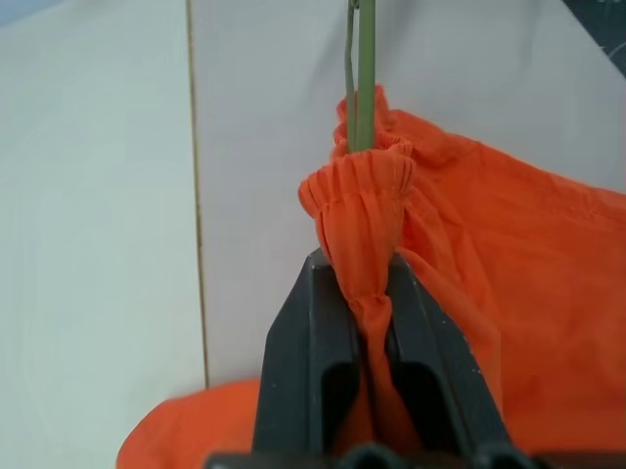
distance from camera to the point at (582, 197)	241 mm
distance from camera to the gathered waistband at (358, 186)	72 mm
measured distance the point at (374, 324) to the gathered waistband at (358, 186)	26 mm
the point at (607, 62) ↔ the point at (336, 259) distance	386 mm
